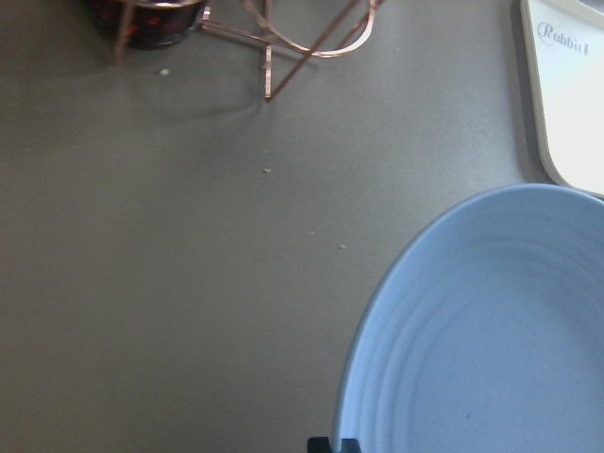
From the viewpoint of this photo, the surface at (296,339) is 25 centimetres away.
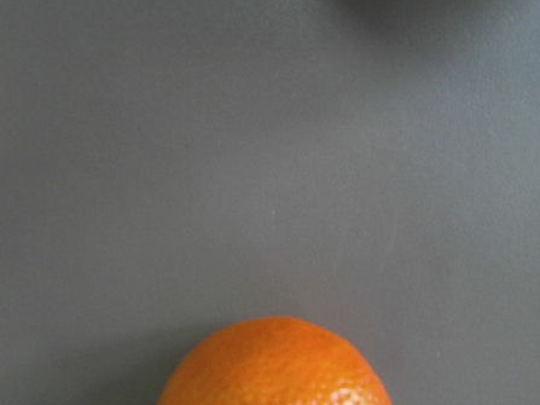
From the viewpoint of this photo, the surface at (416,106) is 19 centimetres away.
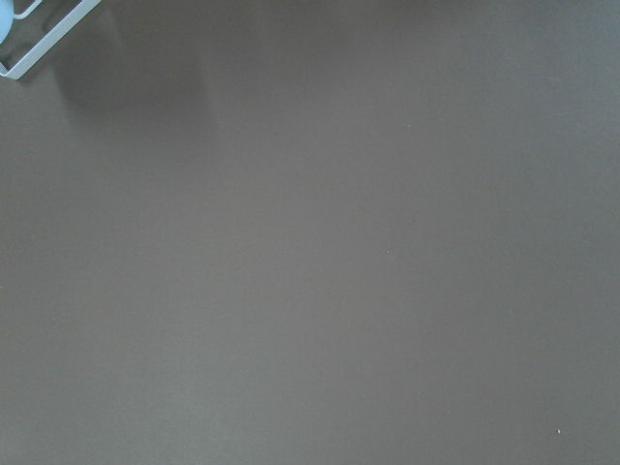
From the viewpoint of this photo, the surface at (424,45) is 35 centimetres away.
